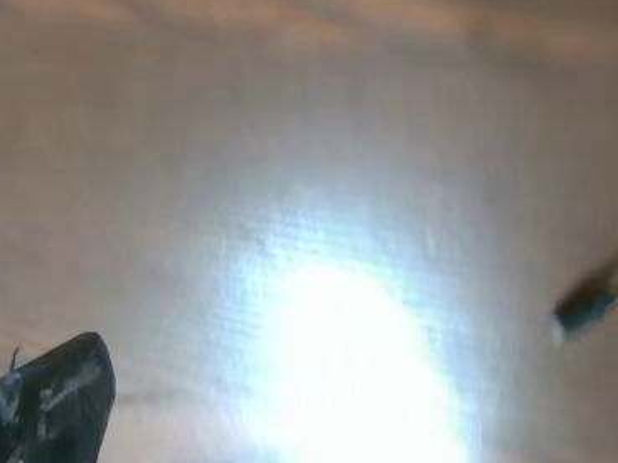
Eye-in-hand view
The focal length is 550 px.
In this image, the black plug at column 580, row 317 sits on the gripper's right.
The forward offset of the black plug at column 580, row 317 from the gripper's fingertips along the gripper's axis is eleven centimetres.
